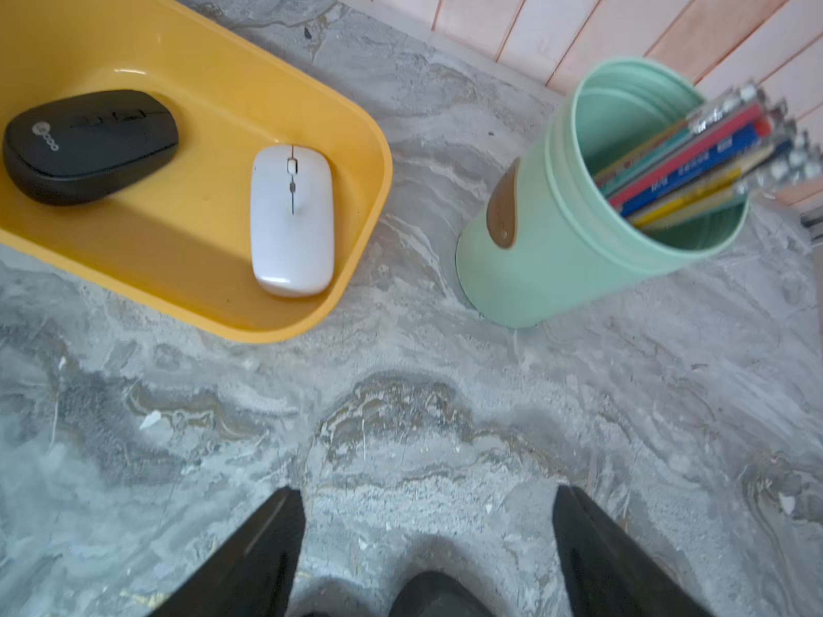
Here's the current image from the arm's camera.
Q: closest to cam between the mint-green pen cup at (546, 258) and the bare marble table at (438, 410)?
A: the mint-green pen cup
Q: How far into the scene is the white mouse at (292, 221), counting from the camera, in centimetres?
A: 24.7 centimetres
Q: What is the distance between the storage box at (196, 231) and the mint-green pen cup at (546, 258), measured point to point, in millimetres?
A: 246 millimetres
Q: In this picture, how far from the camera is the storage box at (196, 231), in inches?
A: 10.0 inches
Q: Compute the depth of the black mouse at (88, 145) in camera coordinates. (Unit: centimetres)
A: 22.0 centimetres
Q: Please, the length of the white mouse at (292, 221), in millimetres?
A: 110 millimetres
